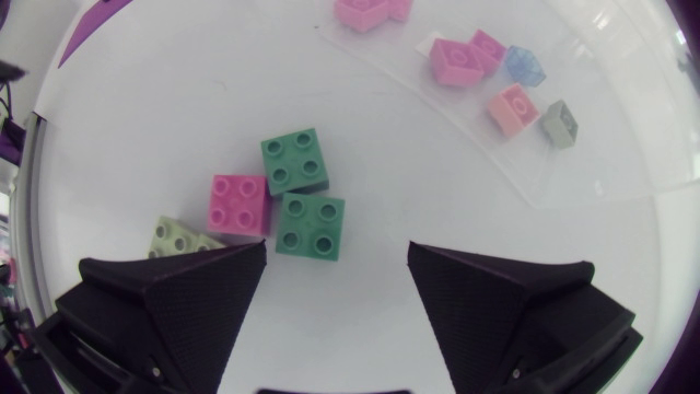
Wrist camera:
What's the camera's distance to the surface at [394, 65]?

17.0 centimeters, roughly.

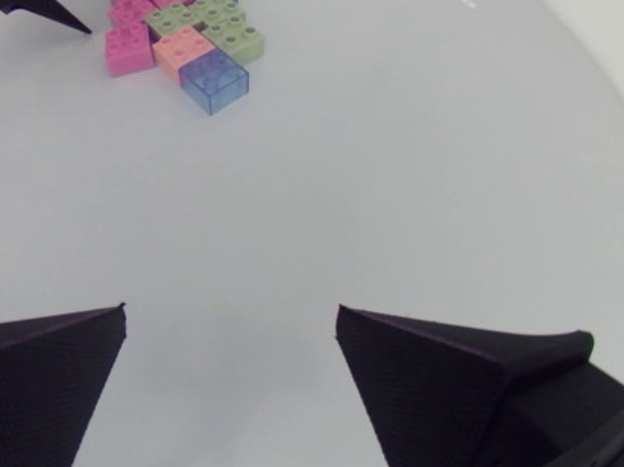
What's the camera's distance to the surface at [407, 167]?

21.5 centimeters, roughly.

